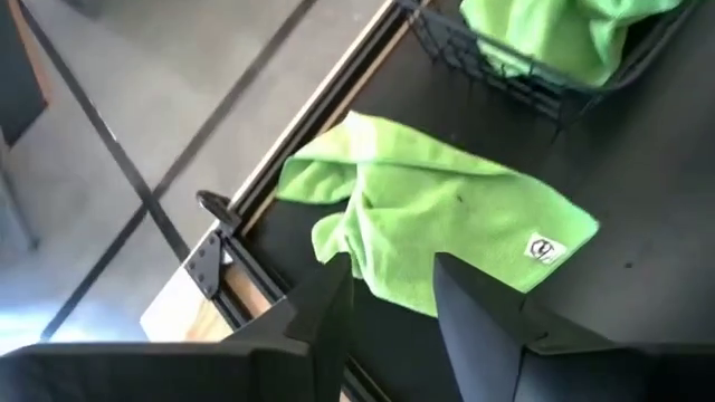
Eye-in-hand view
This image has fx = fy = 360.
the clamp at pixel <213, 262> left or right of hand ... left
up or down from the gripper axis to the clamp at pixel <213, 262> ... down
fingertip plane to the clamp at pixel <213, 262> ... 28.3 centimeters
